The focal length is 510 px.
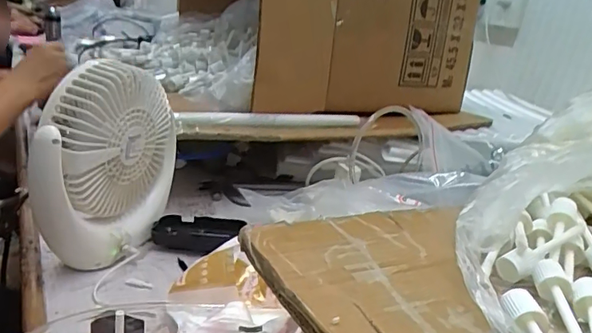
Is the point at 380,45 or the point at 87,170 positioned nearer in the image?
the point at 87,170

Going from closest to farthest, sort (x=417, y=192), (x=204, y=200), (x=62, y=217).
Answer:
(x=62, y=217) → (x=417, y=192) → (x=204, y=200)

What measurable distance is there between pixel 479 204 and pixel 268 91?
1.616ft

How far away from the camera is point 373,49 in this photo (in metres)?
0.912

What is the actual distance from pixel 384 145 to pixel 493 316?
0.600m

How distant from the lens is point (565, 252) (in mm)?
355

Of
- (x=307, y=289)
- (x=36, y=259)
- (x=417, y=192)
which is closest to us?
(x=307, y=289)

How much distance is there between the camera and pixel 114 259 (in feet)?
1.824

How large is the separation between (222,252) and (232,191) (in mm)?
309

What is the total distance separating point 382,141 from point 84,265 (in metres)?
0.505

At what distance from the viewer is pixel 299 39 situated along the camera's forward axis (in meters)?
0.757

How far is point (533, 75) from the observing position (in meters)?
1.439

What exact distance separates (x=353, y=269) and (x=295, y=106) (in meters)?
0.548

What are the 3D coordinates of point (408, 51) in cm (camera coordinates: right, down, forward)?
(19.8, -20.3, 89.7)

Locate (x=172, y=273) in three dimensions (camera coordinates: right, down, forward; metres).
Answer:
(-0.137, 0.119, 0.565)

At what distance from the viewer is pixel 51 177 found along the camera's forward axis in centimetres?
47.6

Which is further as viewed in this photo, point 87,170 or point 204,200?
point 204,200

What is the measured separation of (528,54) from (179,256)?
120.2 cm

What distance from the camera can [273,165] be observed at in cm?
88.9

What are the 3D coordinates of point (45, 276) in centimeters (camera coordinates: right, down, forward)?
(-25.9, 11.4, 52.7)

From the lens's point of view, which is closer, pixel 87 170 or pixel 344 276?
pixel 344 276

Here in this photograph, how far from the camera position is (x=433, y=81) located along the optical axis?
3.100 feet

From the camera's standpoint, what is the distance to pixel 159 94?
1.943ft
